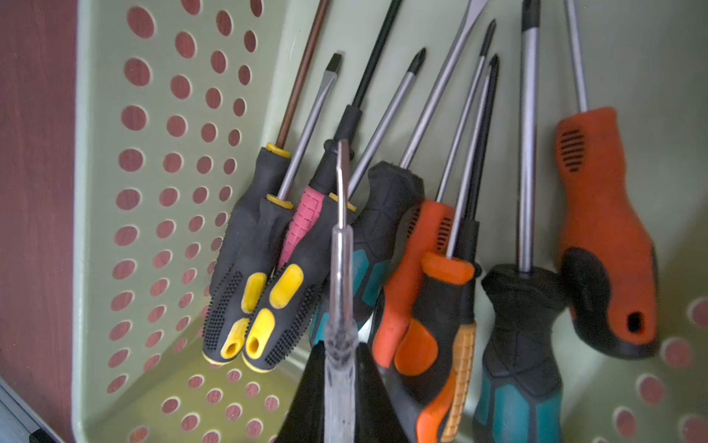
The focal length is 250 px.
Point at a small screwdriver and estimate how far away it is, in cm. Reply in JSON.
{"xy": [234, 299], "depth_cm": 12.4}
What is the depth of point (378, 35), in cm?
11.8
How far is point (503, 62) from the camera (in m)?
0.103
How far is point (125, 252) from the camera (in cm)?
10.2
